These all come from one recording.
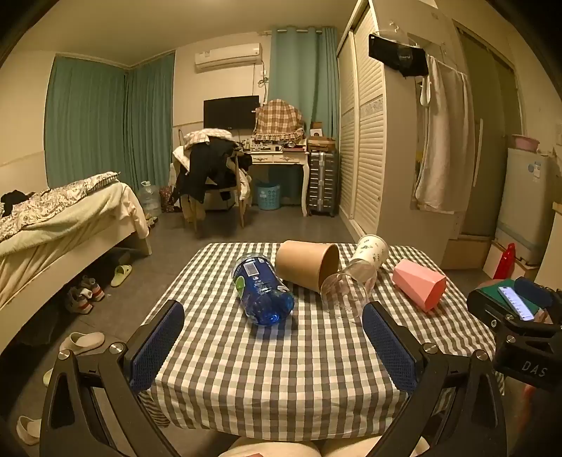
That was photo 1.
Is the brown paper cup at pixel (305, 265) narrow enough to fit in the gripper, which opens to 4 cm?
No
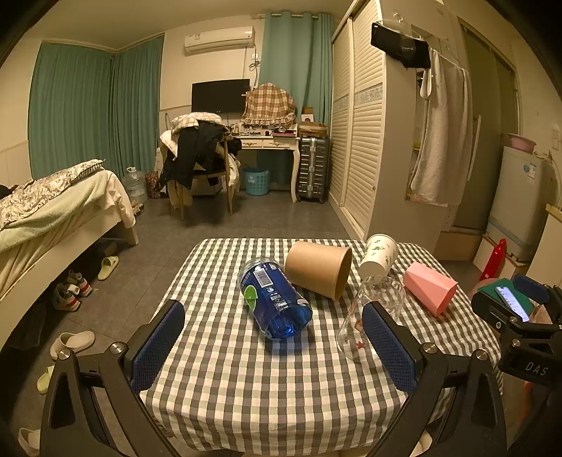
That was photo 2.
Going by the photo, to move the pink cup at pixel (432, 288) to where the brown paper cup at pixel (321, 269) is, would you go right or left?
Left
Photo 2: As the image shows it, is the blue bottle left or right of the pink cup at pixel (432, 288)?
Left
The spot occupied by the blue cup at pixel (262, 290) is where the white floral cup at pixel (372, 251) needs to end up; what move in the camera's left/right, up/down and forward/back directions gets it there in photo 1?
Left: 19.7 cm / down: 4.2 cm / back: 10.1 cm
